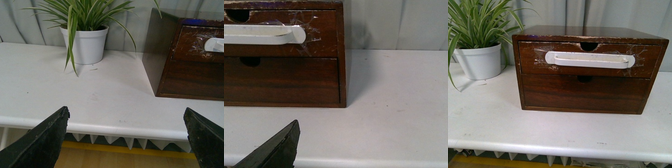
Depth of the chest seen at (x=319, y=79) from the viewer? Tell me briefly.
Around 0.353 m.
distance left right from fingers to the chest seen at (x=319, y=79)? Tell me briefly.
Roughly 0.080 m to the left.
